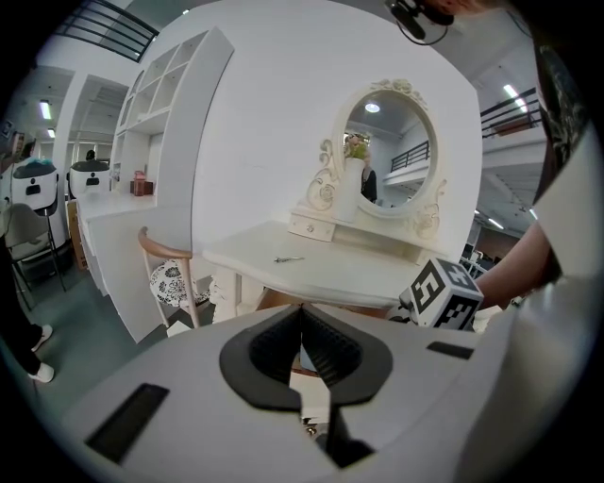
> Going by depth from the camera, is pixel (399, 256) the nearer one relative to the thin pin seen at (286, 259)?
no
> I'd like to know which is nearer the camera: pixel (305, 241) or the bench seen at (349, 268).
bench seen at (349, 268)
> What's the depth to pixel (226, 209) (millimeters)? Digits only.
735
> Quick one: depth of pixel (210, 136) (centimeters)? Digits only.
65
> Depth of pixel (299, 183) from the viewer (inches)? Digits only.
25
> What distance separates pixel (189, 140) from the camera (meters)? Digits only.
0.59
